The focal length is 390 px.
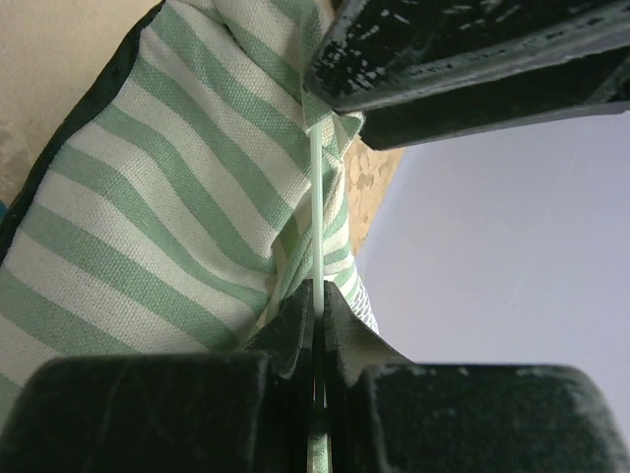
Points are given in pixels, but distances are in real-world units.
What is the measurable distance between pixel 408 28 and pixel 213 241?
0.07 metres

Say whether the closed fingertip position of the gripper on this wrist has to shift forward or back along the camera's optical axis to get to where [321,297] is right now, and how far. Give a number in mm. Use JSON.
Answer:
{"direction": "back", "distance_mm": 37}

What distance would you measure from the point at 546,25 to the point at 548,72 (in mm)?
42

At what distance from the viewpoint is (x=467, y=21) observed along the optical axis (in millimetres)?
70

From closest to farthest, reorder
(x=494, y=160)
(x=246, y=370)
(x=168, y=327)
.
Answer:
(x=246, y=370)
(x=168, y=327)
(x=494, y=160)

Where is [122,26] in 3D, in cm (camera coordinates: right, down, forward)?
(-13.6, -14.7, 26.0)

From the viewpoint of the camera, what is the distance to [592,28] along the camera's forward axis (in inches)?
2.50

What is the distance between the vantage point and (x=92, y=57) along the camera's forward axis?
0.25m

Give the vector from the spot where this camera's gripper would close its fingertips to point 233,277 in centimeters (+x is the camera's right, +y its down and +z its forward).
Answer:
(-2.4, -0.8, -3.8)

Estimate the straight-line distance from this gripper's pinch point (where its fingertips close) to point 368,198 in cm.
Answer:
47.6

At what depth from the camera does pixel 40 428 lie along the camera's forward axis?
0.100ft

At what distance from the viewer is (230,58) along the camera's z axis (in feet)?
0.32

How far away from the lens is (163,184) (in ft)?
0.34

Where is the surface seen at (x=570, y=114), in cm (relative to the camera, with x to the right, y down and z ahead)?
(7.0, -3.6, 10.8)

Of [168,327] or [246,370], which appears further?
[168,327]

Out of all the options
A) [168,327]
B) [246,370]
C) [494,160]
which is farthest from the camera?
[494,160]

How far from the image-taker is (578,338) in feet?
1.66

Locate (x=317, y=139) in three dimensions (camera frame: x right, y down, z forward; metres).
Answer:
(-0.001, -0.026, 0.097)

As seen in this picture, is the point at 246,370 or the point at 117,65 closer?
the point at 246,370

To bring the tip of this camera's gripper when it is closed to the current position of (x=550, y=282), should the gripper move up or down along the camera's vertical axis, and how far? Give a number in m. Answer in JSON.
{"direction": "down", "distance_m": 0.038}

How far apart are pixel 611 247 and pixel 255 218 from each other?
57.1 centimetres

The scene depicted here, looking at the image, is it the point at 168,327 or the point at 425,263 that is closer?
the point at 168,327

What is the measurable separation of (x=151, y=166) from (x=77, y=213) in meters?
0.02

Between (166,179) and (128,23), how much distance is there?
22.6 centimetres

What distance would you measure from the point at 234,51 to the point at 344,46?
32 millimetres

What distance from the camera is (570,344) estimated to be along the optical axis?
50.9cm

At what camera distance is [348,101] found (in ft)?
0.28
